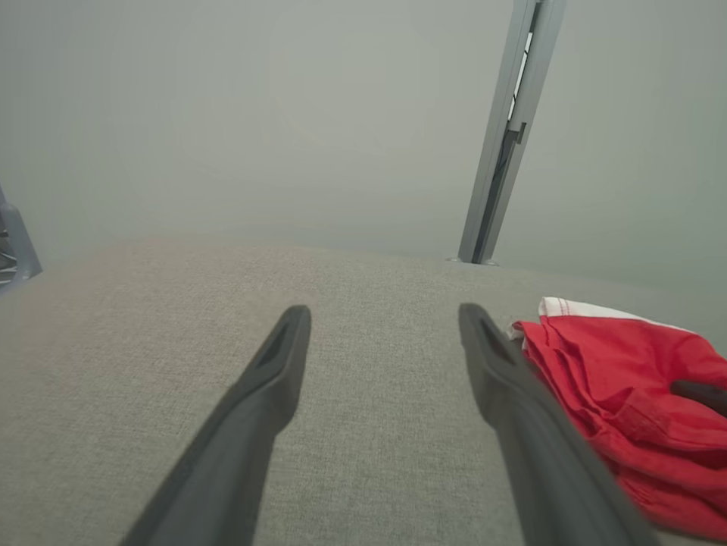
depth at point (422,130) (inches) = 25.0
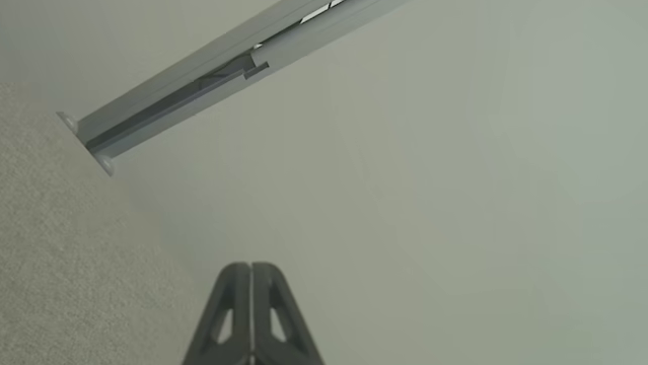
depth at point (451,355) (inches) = 38.4
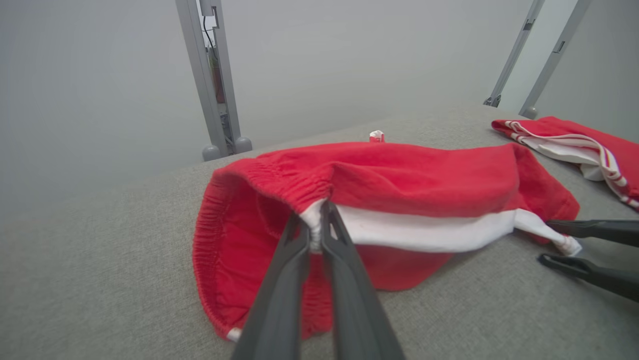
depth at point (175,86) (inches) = 17.8
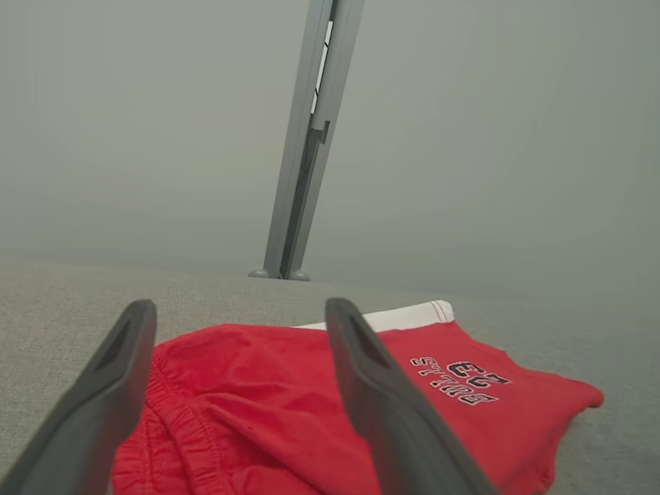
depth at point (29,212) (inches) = 23.9
